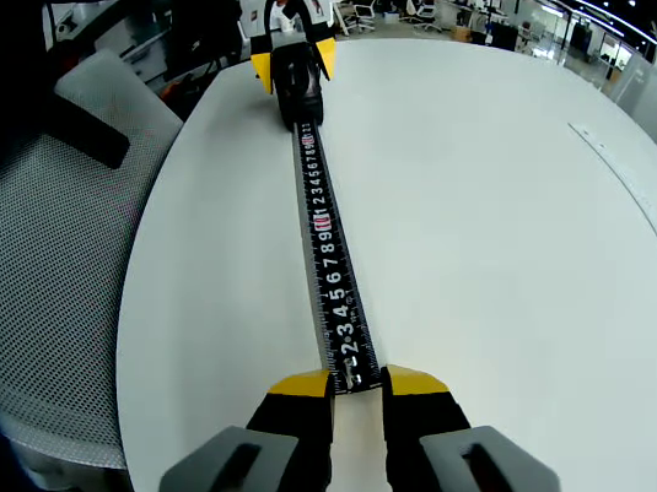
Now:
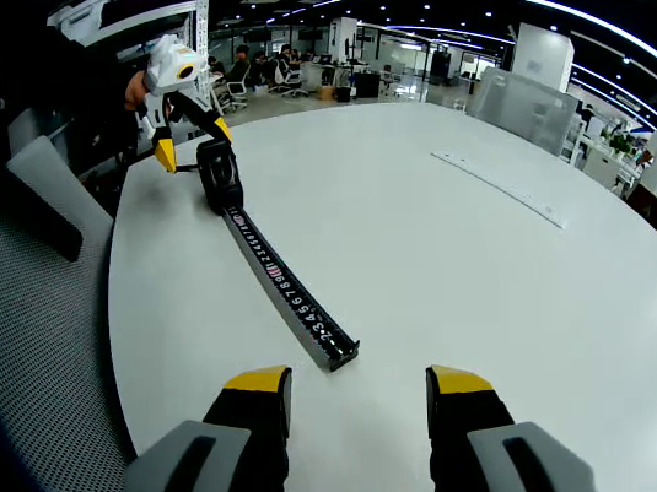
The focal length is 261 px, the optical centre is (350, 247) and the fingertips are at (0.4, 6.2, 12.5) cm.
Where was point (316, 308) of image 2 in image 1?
[348, 282]
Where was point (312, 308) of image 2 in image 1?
[344, 280]
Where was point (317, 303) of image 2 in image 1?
[353, 277]
